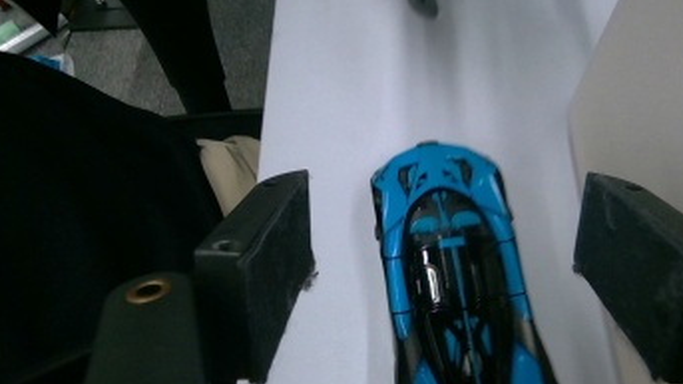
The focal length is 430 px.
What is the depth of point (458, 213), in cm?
21.0
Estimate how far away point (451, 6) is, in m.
0.298
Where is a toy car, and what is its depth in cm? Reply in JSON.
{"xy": [470, 353], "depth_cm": 17.9}
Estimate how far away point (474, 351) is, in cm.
17.9
